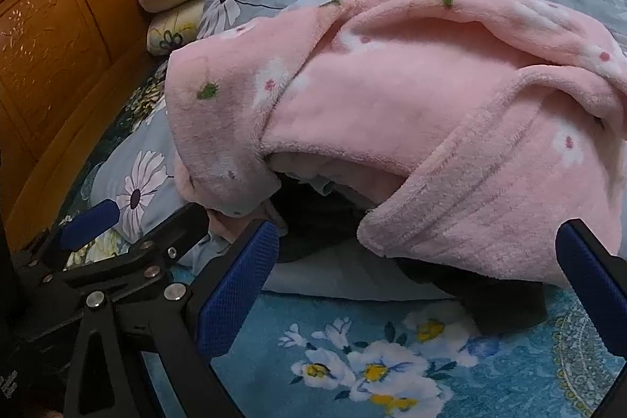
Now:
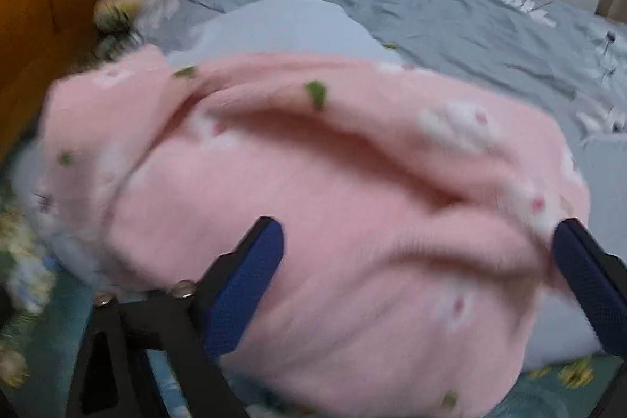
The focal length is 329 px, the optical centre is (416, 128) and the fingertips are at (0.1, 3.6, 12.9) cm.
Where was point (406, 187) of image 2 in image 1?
[512, 61]
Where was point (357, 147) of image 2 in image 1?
[475, 36]
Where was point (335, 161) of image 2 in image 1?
[461, 47]
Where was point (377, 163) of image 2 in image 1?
[490, 46]
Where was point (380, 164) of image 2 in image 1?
[492, 46]
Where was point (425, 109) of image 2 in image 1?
[517, 1]
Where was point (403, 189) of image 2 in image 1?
[512, 63]
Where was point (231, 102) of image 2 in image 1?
[375, 16]
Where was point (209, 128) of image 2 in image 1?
[358, 40]
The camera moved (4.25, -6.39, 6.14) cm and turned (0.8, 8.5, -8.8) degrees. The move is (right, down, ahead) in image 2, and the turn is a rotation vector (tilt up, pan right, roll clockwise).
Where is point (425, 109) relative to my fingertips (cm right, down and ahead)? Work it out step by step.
Same point in image 1: (517, 1)
Lens distortion: too large to triangulate
Depth by eye ≈ 14.1 cm
Right of the camera = (x - centre x) * depth / focal length = (425 - 416) * 14.1 / 329 = 0.4 cm
Down from the camera = (y - centre y) * depth / focal length = (109 - 128) * 14.1 / 329 = -0.8 cm
From the fingertips = (right, down, depth) - fingertips = (0.4, -0.8, 14.1) - (0.1, 3.6, 12.9) = (0.3, -4.4, 1.2) cm
Between the fingers? no
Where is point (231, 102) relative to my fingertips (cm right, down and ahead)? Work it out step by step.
Same point in image 1: (375, 16)
Lens distortion: too large to triangulate
Depth by eye ≈ 14.4 cm
Right of the camera ≈ -9.2 cm
Down from the camera ≈ -1.3 cm
From the fingertips = (right, down, depth) - fingertips = (-9.2, -1.3, 14.4) - (0.1, 3.6, 12.9) = (-9.3, -4.9, 1.5) cm
Between the fingers? no
